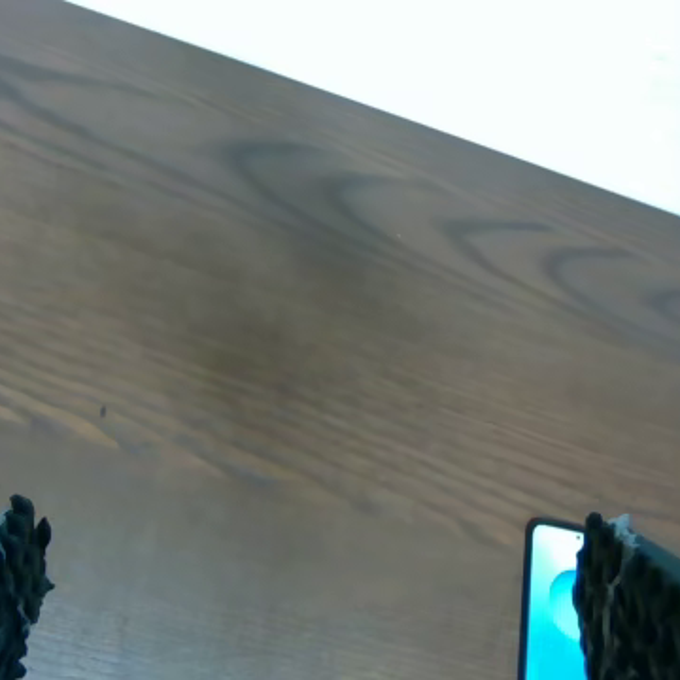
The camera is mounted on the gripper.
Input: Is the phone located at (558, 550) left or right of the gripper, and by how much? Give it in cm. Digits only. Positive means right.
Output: 17.3
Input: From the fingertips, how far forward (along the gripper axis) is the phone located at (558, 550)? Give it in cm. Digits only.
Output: 25.7
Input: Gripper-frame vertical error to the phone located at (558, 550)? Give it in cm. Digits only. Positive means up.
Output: -25.5
